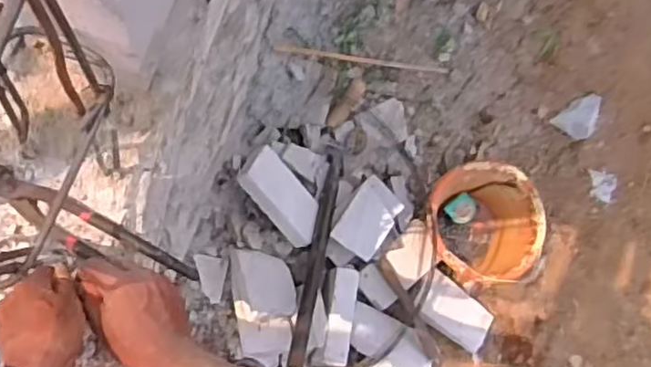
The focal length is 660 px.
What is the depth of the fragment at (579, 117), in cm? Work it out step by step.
Edge pixels: (560, 131), (601, 97)
Real size ~ 13.1 cm
Size in the image = sqrt((601 - 560)**2 + (131 - 97)**2) = 53 px
Depth = focal length * real size / size in the image = 660 * 13.1 / 53 = 163.1 cm
